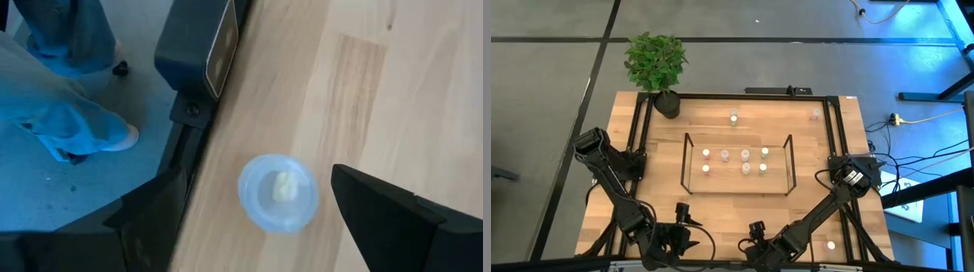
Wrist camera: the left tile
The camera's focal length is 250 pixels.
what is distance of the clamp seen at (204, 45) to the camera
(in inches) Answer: 4.3 inches
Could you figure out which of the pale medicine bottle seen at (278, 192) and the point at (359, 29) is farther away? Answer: the point at (359, 29)
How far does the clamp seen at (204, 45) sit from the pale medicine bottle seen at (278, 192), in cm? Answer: 7.1 centimetres
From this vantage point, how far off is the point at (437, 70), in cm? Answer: 16.8 centimetres
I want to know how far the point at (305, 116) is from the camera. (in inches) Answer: 6.5 inches
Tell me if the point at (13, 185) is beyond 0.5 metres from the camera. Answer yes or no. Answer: yes
